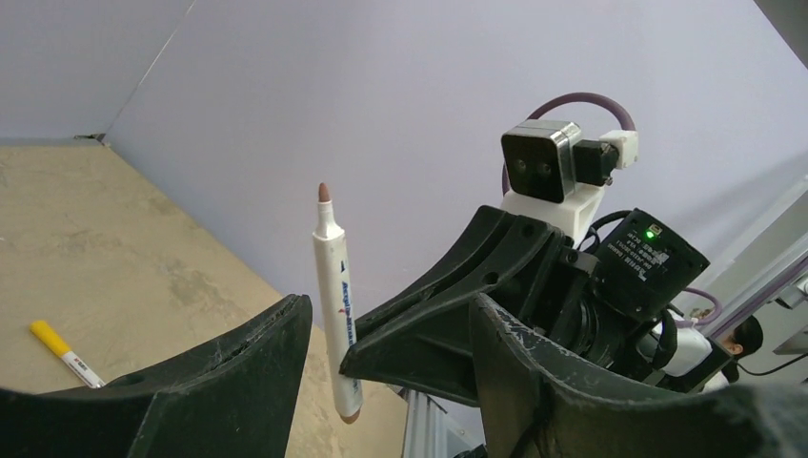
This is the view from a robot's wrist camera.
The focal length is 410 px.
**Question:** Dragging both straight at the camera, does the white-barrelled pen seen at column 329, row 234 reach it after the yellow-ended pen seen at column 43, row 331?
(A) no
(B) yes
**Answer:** (A)

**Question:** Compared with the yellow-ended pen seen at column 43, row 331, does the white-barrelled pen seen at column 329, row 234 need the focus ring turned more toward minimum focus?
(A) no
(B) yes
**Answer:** (B)

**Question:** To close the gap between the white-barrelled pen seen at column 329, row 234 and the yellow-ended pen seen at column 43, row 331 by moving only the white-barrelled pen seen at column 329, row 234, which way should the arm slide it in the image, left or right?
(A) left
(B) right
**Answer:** (A)

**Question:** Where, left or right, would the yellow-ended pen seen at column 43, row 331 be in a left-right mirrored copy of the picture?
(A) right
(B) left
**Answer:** (A)

